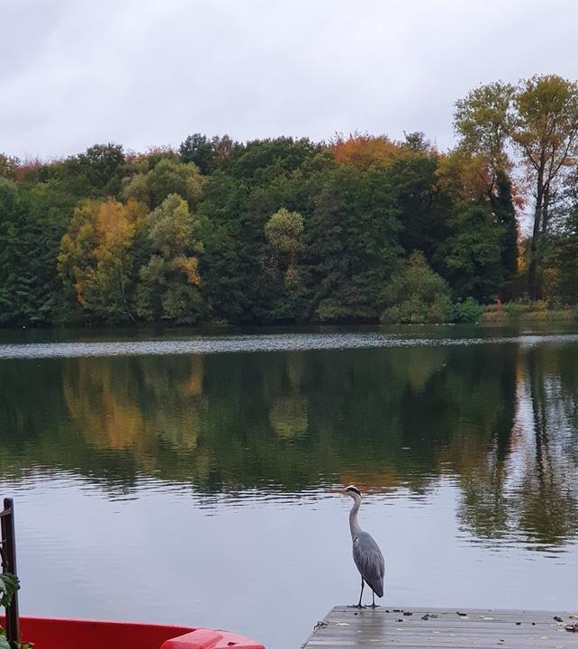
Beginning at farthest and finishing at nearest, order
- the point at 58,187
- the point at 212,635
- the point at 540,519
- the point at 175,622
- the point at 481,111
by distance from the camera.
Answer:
the point at 58,187 → the point at 481,111 → the point at 540,519 → the point at 175,622 → the point at 212,635

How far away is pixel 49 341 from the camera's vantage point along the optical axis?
57812 millimetres

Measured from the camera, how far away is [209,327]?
2771 inches

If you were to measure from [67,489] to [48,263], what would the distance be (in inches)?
2380

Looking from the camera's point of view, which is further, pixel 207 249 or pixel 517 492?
pixel 207 249

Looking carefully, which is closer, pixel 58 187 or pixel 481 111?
pixel 481 111

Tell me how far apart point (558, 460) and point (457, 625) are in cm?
989

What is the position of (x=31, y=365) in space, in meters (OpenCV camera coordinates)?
(-9.71, 1.55, 39.88)

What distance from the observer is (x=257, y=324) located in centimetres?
7200

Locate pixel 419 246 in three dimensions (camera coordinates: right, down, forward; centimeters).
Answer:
(865, -514, 6975)

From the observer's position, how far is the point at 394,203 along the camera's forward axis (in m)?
68.1

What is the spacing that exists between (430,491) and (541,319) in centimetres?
5057

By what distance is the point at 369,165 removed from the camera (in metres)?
71.8

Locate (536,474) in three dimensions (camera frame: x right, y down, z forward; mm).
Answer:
(3628, 2200, 15500)

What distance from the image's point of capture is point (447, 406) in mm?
24250

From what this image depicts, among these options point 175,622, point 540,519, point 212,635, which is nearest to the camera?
point 212,635

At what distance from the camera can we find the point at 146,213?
70.8 metres

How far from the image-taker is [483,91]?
216 ft

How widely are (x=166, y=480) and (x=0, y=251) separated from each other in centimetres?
6268

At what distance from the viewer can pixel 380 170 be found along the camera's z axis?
6819 cm

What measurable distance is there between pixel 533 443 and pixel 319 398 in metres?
8.99

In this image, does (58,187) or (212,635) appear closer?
(212,635)

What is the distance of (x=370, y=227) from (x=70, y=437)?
4801 centimetres
